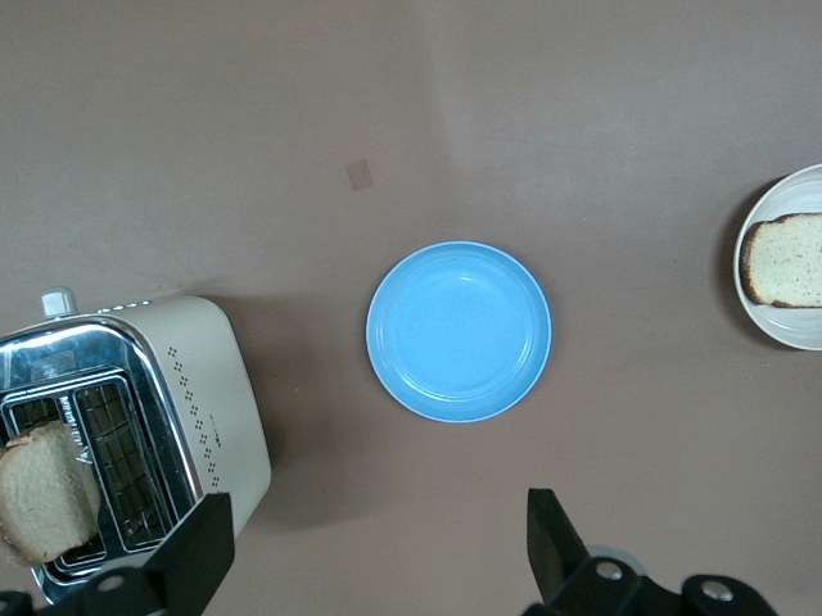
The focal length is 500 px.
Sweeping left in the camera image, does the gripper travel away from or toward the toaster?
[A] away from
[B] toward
B

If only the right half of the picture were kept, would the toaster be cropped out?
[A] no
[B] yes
B

